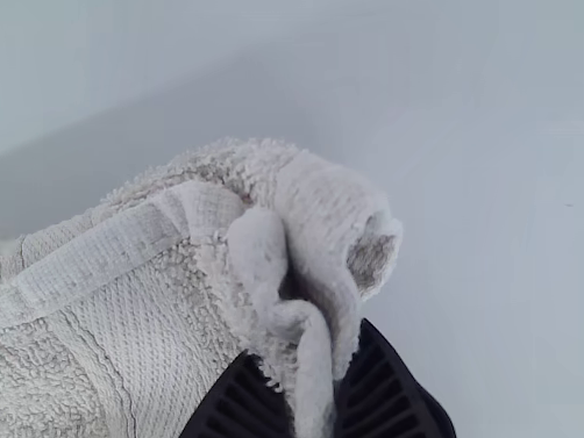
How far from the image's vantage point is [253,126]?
14.2cm

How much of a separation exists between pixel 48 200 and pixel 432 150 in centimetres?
9.0

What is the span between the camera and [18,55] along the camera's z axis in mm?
144

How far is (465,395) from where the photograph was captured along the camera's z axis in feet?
0.475

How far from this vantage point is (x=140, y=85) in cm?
14.3

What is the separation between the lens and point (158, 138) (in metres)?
0.142

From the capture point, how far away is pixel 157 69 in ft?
0.471

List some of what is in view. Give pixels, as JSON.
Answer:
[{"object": "towel", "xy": [162, 343]}]

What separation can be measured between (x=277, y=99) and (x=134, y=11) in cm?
4.3

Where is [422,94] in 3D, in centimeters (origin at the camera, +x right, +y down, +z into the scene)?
(3.0, -2.9, 14.3)

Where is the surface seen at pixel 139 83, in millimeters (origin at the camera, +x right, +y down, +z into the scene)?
(-36, -32, 143)

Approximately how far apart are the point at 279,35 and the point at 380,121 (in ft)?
0.102

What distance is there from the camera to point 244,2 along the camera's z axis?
0.145m

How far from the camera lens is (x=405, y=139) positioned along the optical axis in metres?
0.142

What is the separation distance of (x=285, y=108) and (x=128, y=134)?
0.037 m
